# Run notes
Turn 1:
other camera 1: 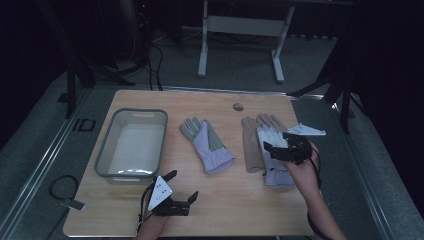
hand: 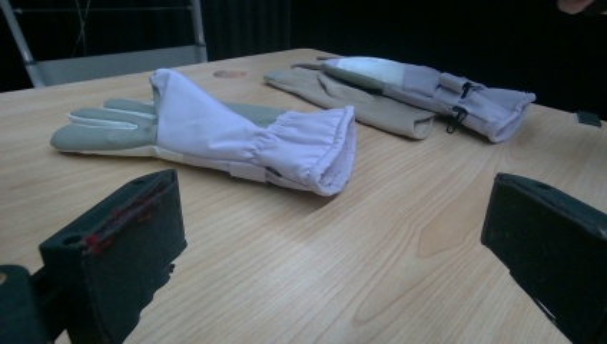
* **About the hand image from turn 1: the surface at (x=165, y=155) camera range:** 0.239 m.
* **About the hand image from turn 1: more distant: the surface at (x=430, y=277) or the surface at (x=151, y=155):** The surface at (x=151, y=155).
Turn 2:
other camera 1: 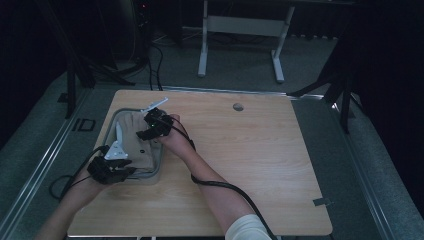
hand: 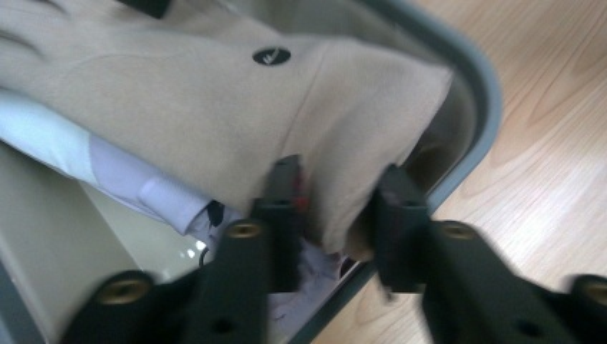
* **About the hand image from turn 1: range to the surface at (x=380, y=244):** 0.183 m.
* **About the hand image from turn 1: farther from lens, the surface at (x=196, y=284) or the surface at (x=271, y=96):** The surface at (x=271, y=96).
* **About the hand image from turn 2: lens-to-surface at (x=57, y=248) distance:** 0.148 m.
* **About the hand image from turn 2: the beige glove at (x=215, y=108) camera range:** 0.101 m.
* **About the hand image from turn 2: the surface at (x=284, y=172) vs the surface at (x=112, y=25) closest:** The surface at (x=284, y=172).
